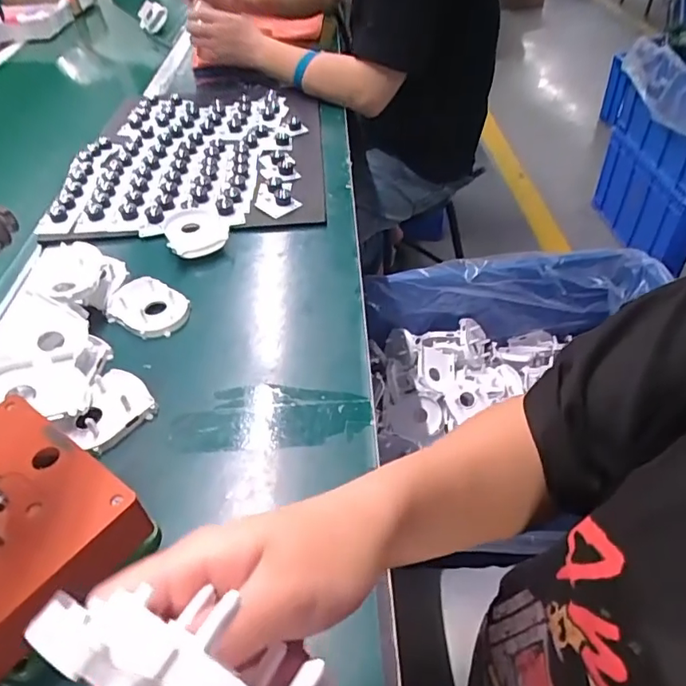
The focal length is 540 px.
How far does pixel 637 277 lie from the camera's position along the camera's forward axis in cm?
80.8

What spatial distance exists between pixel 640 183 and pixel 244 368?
1386 mm

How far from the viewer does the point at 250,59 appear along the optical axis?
0.97 m

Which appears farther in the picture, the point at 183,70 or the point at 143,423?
the point at 183,70

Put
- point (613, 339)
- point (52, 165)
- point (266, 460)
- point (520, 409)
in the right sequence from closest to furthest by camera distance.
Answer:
point (613, 339)
point (520, 409)
point (266, 460)
point (52, 165)

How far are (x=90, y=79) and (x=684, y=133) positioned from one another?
1566 millimetres

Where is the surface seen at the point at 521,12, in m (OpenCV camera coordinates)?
(0.735, -1.363, 2.229)

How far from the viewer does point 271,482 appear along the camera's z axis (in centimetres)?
42.2

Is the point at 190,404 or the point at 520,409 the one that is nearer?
the point at 520,409

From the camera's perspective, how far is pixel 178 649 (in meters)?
0.14

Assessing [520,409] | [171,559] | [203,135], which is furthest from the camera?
[203,135]

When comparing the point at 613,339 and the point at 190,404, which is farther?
the point at 190,404

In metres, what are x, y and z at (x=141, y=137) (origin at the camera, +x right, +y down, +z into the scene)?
(-0.309, -0.315, 0.829)

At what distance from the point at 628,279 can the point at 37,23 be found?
1331 millimetres

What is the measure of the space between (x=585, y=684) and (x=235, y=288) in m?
0.47

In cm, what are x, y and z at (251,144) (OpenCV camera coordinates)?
(-13.6, -29.5, 80.4)

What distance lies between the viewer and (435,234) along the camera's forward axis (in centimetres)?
163.3

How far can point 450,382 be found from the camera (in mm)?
841

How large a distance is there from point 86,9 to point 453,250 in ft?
3.96

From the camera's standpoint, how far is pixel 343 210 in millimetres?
692

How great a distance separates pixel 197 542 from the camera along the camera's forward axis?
0.20 m

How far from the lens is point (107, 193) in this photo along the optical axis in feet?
2.33

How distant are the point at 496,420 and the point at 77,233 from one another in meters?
0.57
